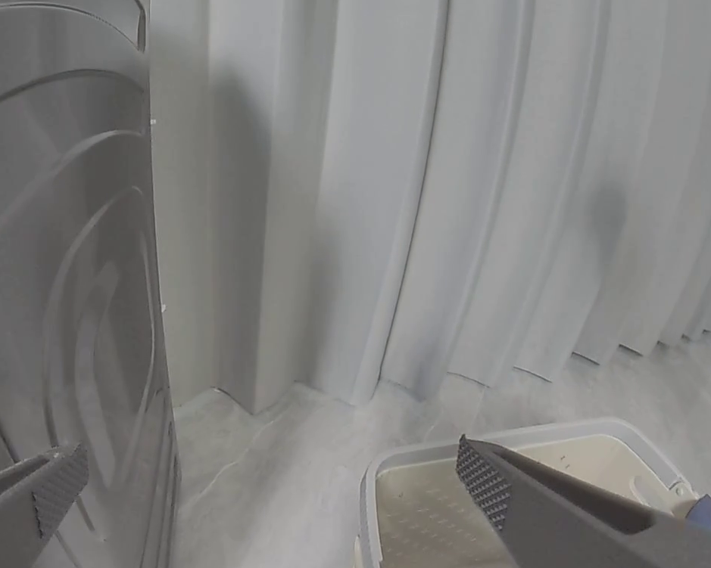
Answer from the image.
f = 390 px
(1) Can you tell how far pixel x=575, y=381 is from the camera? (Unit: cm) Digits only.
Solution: 111.5
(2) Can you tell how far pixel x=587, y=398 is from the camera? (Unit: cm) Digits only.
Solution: 104.9
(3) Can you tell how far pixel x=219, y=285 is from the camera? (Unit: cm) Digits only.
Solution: 71.8
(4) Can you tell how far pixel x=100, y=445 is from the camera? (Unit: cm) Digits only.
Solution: 22.6
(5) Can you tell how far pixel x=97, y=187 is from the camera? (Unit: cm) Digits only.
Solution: 21.9
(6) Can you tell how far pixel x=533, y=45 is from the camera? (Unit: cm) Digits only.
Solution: 69.0
